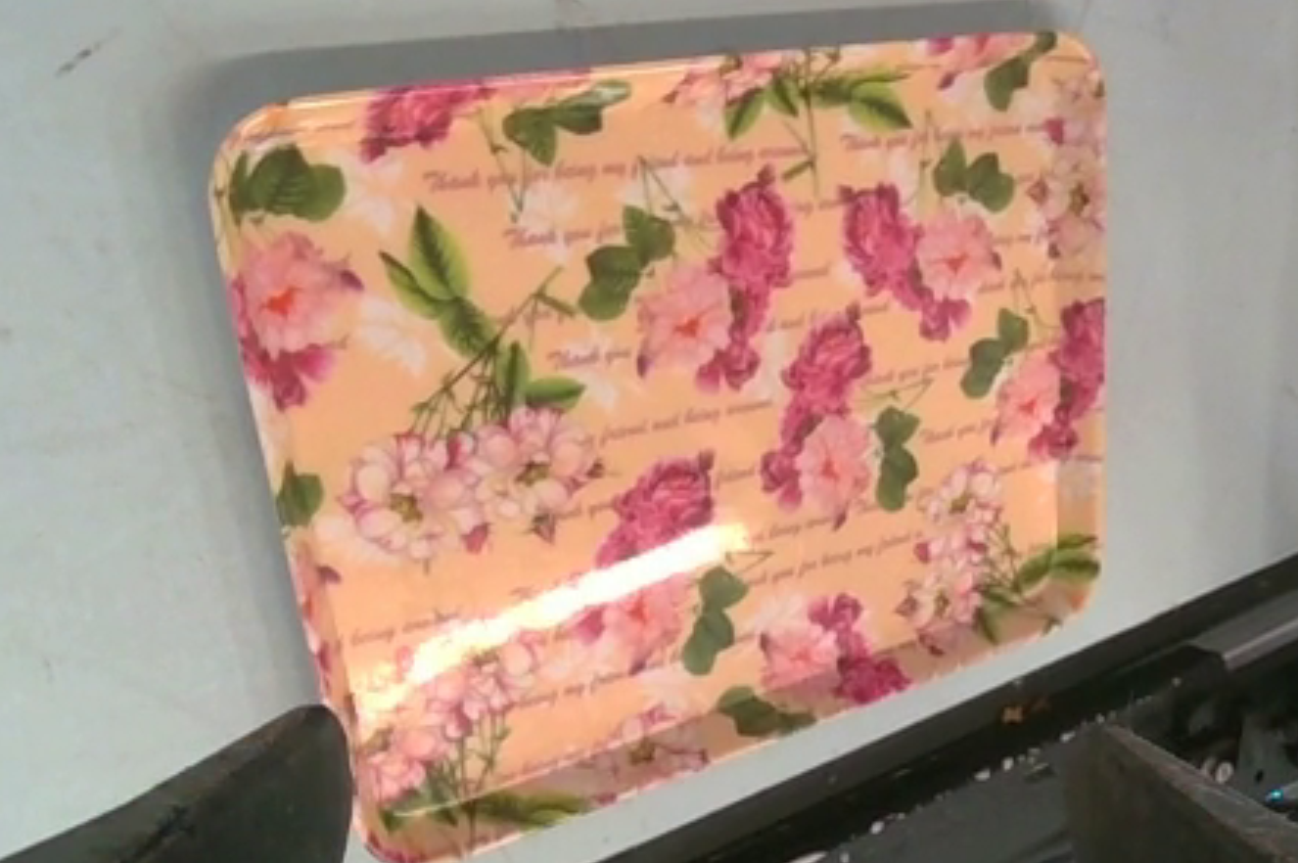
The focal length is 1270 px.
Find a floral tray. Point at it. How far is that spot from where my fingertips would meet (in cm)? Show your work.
Where the fingertips would meet: pixel (695, 750), depth ≈ 14.9 cm
Floral tray: pixel (668, 309), depth ≈ 37.5 cm
Ahead = object depth - fingertip depth = 37.5 - 14.9 = 22.6 cm
Right of the fingertips ≈ -1.2 cm
Down from the fingertips ≈ -10.4 cm
Total distance = √(ahead² + right² + down²) = √(22.6² + (-1.2)² + (-10.4)²) = 24.9 cm
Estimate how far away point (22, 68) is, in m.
0.28
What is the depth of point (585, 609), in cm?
38.9
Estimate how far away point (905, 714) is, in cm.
47.8
